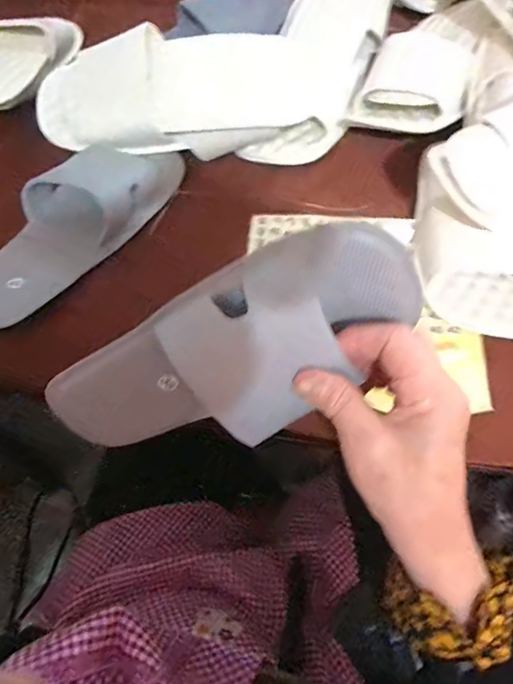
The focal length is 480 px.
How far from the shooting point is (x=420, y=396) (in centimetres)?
23.2

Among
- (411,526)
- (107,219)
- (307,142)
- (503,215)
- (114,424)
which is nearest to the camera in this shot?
(411,526)

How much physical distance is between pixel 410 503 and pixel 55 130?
49.6cm

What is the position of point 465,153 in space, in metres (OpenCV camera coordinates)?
(0.167, -0.150, 0.385)

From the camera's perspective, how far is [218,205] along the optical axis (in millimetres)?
522

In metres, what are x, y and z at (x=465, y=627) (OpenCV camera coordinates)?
(0.105, 0.143, 0.242)

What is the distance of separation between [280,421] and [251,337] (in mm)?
69

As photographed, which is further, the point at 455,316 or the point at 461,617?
the point at 455,316

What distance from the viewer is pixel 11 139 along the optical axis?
589mm

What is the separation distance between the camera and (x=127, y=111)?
50.6 centimetres

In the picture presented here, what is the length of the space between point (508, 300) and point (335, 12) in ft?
1.353

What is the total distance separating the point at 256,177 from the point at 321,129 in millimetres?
84

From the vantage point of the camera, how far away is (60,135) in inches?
20.10

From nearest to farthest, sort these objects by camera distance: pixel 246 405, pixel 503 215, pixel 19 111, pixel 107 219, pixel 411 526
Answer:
pixel 411 526
pixel 246 405
pixel 503 215
pixel 107 219
pixel 19 111

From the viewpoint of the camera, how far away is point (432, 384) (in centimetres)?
23.0

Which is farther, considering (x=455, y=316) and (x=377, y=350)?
(x=455, y=316)

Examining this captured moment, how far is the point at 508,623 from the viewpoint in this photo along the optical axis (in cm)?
25.6

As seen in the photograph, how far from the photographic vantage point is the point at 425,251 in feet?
1.387

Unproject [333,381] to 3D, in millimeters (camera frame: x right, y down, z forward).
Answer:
(40, 20, 253)

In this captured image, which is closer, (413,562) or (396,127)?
(413,562)

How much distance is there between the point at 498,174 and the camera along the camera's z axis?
1.273 ft

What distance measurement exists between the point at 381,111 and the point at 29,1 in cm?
68.8

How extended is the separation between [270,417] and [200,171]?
12.85 inches
